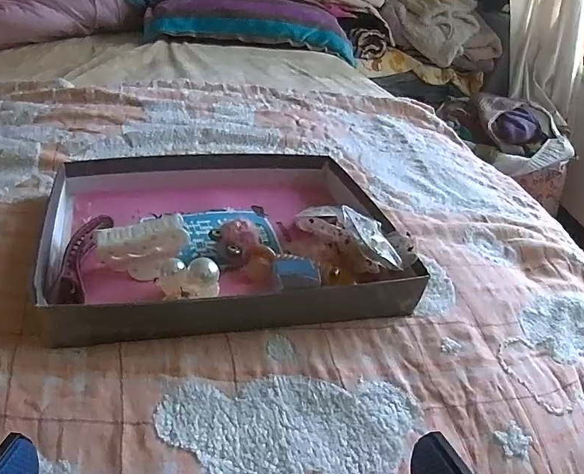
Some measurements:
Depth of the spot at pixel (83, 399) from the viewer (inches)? Approx. 9.9 inches.
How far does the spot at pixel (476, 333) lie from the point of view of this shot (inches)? Approx. 15.0 inches.
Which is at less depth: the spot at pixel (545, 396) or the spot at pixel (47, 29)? The spot at pixel (545, 396).
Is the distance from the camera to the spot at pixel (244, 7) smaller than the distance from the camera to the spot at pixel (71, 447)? Nope.
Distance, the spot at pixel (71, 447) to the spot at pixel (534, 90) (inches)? Approx. 80.5 inches.
